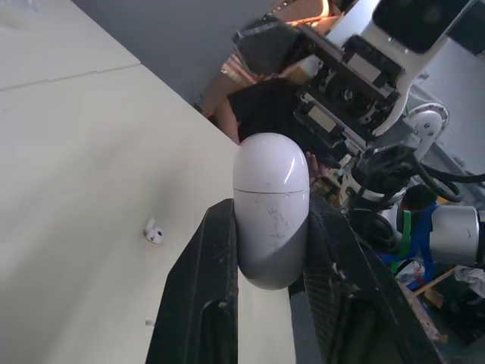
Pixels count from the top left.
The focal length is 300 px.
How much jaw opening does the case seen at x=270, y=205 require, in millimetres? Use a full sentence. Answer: The breadth of the case seen at x=270, y=205 is about 20 mm.
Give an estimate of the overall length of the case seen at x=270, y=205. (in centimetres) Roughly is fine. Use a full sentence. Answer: The real-world length of the case seen at x=270, y=205 comes to approximately 4 cm.
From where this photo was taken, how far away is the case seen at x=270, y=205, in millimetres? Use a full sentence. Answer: Measured from the camera, the case seen at x=270, y=205 is 76 mm away.
